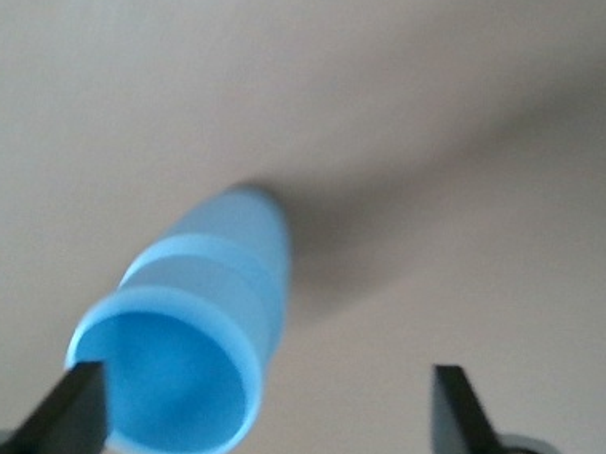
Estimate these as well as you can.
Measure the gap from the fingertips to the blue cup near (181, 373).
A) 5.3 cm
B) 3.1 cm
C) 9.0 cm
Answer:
C
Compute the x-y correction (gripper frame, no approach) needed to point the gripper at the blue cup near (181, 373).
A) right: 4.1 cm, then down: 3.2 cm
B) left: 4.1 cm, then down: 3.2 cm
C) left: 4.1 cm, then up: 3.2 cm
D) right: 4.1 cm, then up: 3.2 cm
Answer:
B
